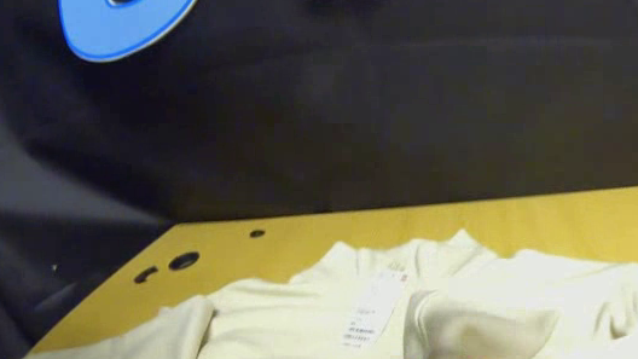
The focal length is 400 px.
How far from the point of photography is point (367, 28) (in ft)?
1.304

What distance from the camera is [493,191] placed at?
1.545 feet

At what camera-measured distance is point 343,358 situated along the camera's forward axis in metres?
0.278

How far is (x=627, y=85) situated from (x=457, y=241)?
0.982 ft

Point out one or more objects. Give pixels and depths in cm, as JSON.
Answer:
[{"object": "shirt", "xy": [284, 348], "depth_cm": 30.4}]

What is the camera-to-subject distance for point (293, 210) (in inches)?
22.76

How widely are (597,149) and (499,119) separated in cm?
14.1

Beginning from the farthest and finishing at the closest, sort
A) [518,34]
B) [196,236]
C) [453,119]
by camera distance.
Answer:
[196,236], [453,119], [518,34]

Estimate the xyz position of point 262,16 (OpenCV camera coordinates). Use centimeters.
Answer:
(-7.8, -21.5, 42.1)

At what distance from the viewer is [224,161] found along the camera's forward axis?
1.839ft

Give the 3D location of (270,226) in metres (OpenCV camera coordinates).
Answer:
(-0.075, 0.078, 0.573)

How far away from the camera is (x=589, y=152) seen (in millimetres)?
398

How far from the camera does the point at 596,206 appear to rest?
15.28 inches

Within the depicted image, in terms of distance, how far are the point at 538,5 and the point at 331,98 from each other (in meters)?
0.266

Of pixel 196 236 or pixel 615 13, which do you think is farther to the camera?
pixel 196 236

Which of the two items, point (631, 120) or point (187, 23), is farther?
point (187, 23)

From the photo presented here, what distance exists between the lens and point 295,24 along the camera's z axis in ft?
1.370

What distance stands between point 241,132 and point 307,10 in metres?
0.205
